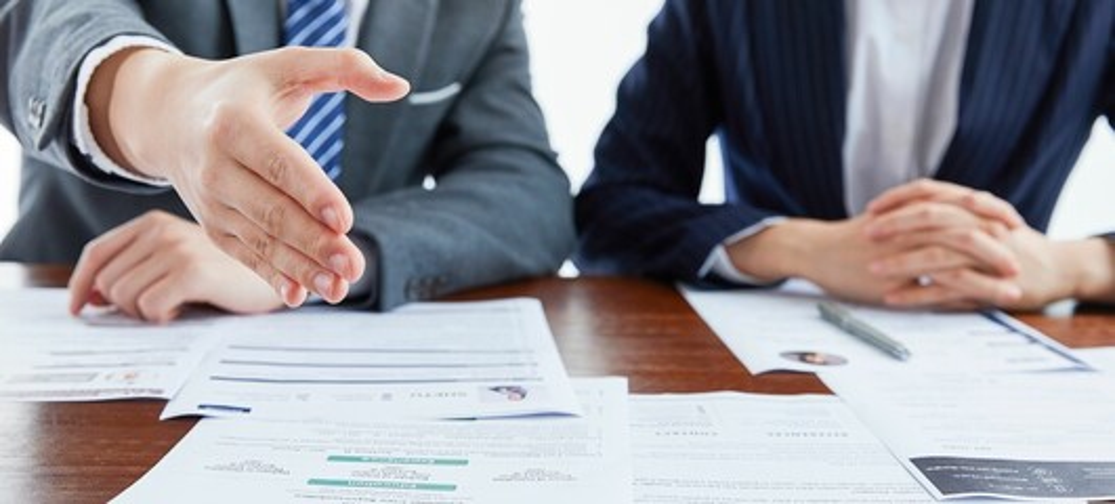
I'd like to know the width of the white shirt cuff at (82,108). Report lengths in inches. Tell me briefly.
About 2.9 in, judging by the image.
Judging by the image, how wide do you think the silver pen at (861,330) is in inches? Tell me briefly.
0.4 in
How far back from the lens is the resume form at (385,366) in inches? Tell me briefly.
About 39.8 in from the camera.
